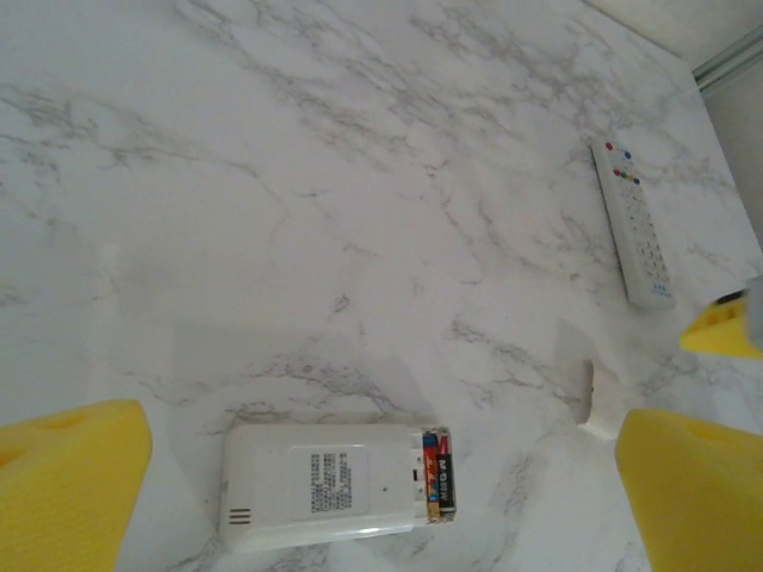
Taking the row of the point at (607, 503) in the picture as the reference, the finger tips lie above it.
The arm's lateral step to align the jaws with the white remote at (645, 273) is 230 millimetres right.
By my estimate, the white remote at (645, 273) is 412 millimetres from the camera.
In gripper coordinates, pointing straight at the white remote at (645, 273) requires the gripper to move down.
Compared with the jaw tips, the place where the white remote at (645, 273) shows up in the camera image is higher.
